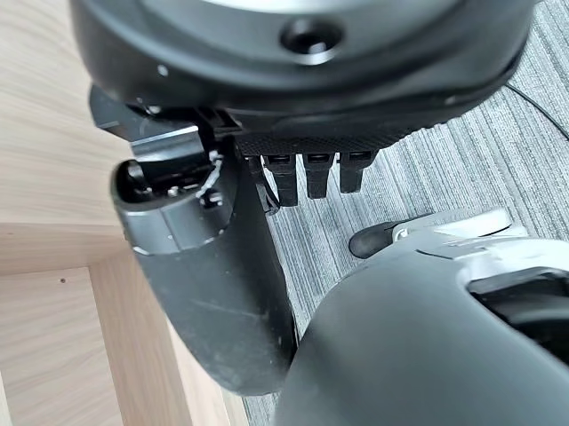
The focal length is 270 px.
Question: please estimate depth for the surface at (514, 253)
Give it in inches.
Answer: 4.9 in

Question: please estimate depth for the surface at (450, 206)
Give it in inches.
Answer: 21.5 in

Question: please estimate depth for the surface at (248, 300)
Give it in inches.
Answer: 2.9 in

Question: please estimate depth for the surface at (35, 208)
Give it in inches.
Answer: 13.7 in

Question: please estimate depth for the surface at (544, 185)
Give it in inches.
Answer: 19.8 in

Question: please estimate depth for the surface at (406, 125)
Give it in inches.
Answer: 2.4 in

